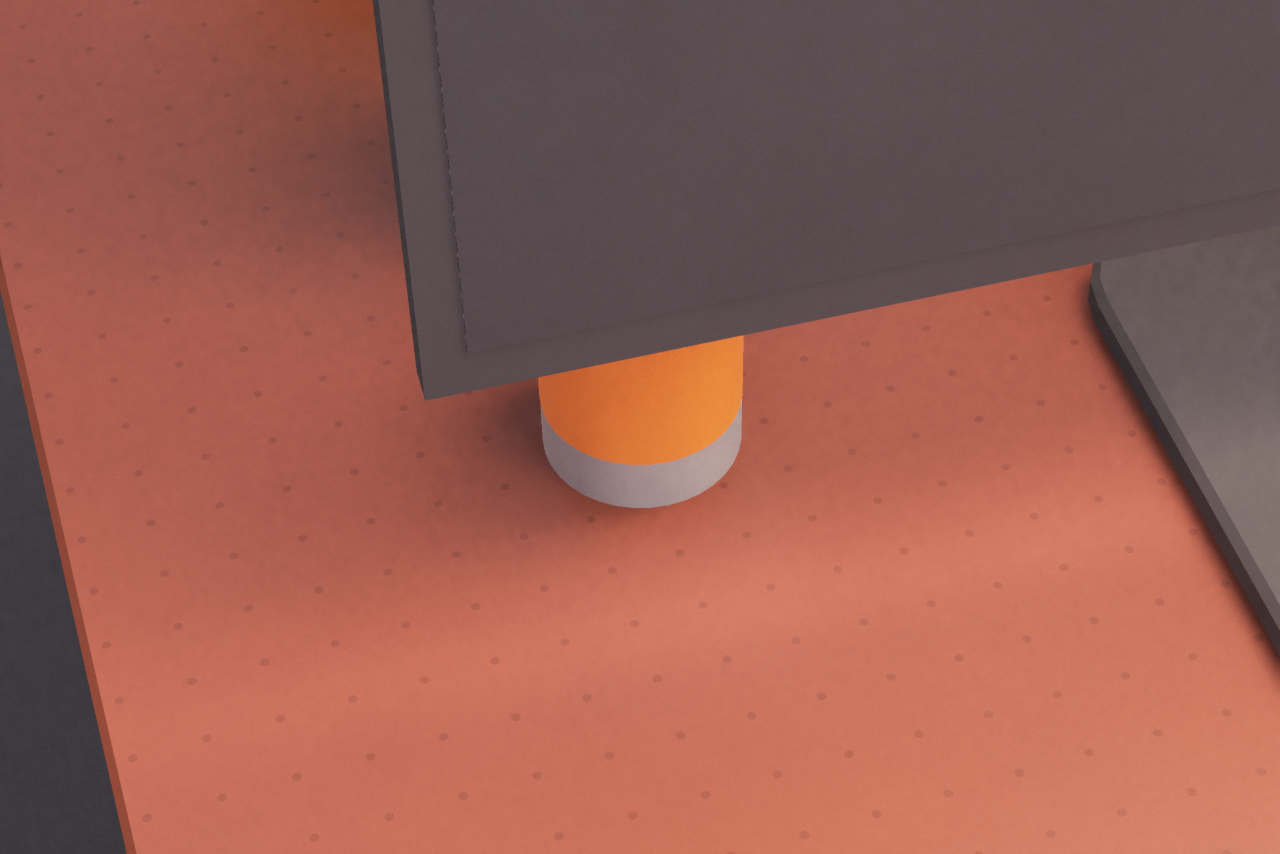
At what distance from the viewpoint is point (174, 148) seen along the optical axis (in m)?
0.680

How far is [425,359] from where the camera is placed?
1.587 feet

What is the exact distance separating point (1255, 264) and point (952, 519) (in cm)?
10.8

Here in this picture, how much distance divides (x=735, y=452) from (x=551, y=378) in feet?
0.170

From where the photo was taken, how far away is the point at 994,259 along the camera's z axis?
50.6 cm

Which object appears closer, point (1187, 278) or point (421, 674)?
point (421, 674)

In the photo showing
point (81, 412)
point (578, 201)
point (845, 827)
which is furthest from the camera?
point (81, 412)

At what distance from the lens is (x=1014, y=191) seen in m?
0.492

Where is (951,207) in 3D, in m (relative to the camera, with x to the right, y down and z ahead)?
(0.060, -0.042, 0.491)

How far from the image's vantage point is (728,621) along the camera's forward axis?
0.568 m

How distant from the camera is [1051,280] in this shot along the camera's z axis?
64.0 centimetres

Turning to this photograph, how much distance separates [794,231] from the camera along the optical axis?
48.4 cm

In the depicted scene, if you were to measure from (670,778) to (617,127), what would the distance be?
0.154m

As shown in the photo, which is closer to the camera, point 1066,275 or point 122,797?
point 122,797

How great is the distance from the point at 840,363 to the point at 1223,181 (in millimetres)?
137

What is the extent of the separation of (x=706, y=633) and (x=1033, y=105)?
0.492 feet

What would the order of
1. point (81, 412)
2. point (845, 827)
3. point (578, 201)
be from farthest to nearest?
point (81, 412) > point (845, 827) > point (578, 201)

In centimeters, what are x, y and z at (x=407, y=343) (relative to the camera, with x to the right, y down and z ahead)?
(-5.7, -2.1, 62.9)

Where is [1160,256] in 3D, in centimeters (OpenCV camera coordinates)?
(12.8, -4.2, 63.1)

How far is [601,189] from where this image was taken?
1.521 ft

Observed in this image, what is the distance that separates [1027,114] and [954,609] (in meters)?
0.134

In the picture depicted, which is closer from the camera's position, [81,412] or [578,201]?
[578,201]

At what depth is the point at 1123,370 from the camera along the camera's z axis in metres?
0.614
